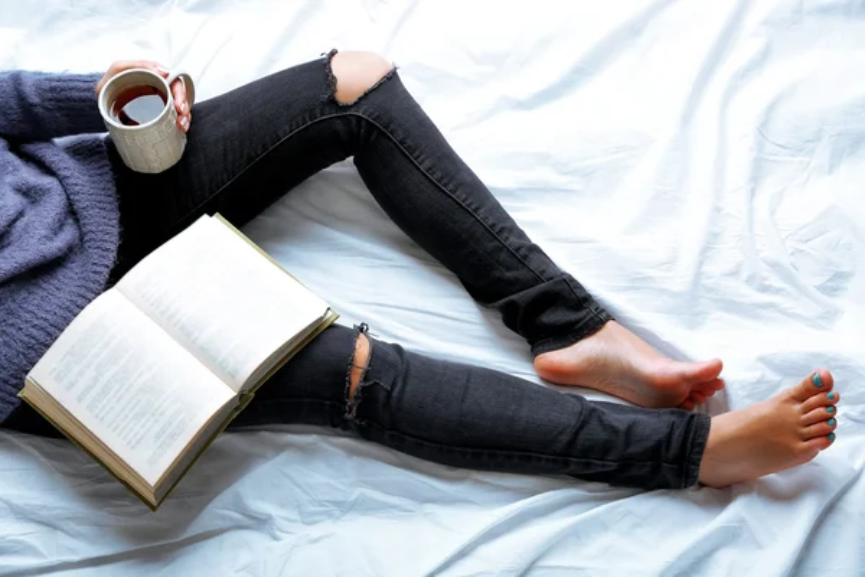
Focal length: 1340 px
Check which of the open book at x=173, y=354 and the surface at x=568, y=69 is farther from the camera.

the surface at x=568, y=69

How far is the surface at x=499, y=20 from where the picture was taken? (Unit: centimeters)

188 centimetres

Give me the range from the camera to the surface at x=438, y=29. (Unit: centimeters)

188 centimetres

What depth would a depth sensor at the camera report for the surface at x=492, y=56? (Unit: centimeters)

186 centimetres

